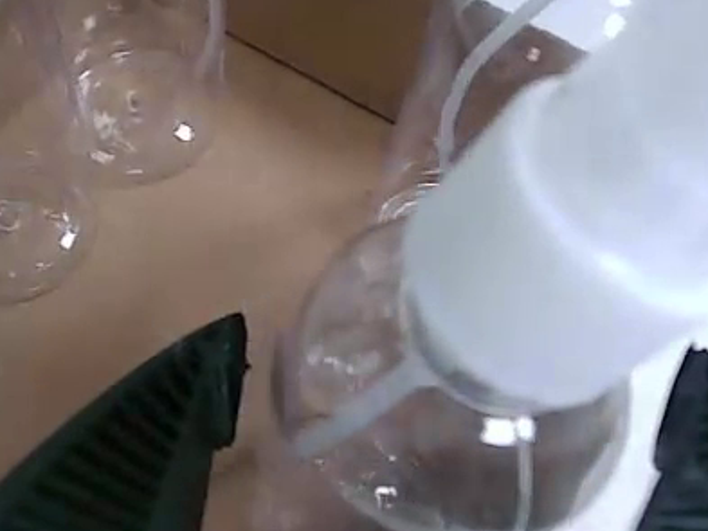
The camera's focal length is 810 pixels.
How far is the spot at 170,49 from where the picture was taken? Approximately 19.0 cm.
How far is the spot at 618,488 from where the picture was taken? Approximately 18.5 cm.
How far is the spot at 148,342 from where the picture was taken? Approximately 18.5 cm.
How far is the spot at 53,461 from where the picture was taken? Approximately 9.4 cm.
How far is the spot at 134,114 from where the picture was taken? Approximately 19.8 cm.
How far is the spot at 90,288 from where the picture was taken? Approximately 18.9 cm.
